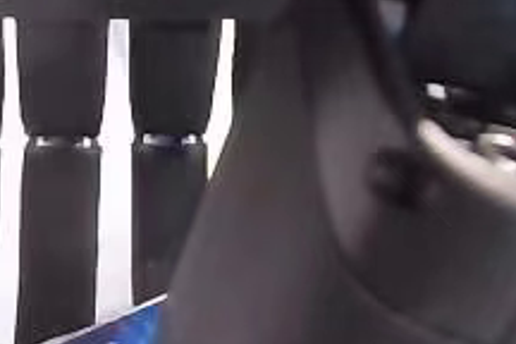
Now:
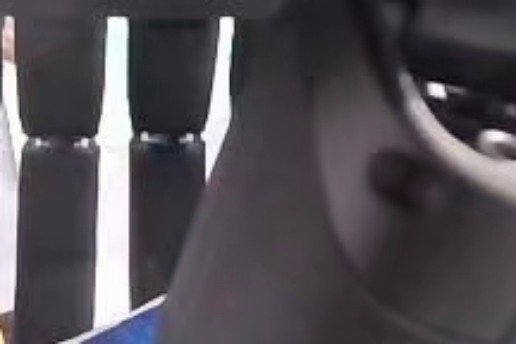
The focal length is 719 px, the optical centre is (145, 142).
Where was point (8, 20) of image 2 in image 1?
on the gripper
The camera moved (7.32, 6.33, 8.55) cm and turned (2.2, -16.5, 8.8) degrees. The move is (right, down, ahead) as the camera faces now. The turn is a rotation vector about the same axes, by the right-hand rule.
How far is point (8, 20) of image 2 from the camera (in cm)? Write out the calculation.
Match in image 1: it moves with the camera, so can't triangulate
Estimated depth ≈ 6.1 cm
